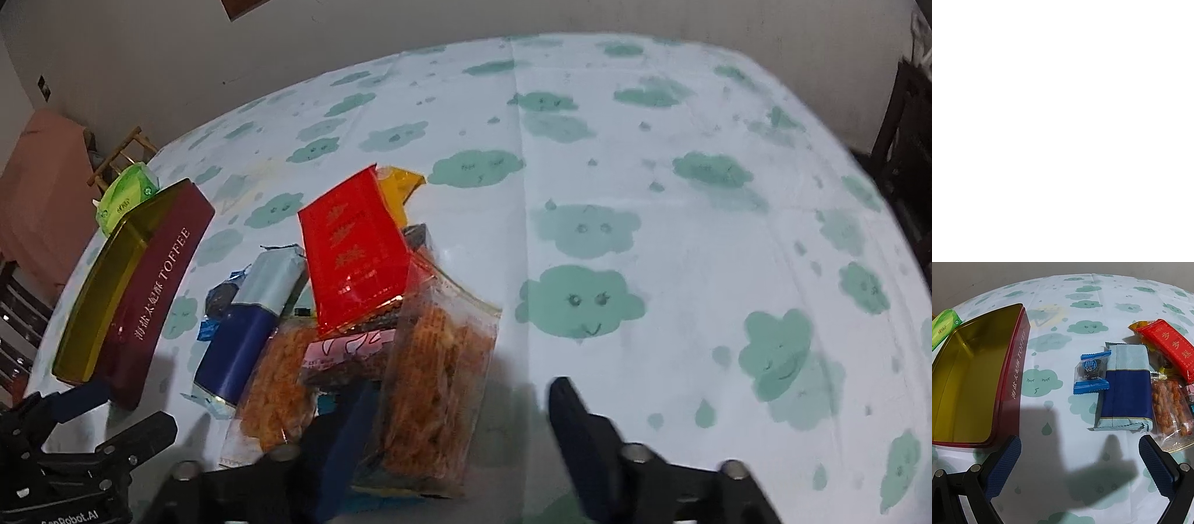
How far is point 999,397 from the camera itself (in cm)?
13.0

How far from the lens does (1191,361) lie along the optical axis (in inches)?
5.26

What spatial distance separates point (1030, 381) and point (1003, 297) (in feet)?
1.26

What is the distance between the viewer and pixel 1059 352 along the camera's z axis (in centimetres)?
21.5

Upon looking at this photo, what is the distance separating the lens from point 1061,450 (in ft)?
0.48

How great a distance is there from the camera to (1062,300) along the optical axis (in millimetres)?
302

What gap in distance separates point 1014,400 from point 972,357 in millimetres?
165

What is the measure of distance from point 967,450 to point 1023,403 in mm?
94

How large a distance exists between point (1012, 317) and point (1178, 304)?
1.472 ft

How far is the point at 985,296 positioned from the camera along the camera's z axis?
443mm

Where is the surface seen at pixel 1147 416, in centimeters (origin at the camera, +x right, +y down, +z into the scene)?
(8.2, 2.3, 12.8)

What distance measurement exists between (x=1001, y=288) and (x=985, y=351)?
1.390 feet

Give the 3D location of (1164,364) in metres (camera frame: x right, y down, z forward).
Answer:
(0.134, -0.039, 0.163)

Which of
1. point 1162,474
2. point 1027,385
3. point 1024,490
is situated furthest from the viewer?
point 1027,385

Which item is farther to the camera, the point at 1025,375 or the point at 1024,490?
the point at 1025,375

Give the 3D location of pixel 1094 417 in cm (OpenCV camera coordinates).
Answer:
(3.5, 2.7, 16.0)

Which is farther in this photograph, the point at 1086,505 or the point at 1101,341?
the point at 1101,341

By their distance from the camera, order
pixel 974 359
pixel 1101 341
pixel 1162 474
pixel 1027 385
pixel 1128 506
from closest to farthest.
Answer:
pixel 1162 474, pixel 1128 506, pixel 1027 385, pixel 1101 341, pixel 974 359

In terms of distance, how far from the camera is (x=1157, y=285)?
34.9 centimetres

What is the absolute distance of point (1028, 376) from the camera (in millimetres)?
201

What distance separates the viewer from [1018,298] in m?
0.35

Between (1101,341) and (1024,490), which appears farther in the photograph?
(1101,341)

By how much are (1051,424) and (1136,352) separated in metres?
0.14
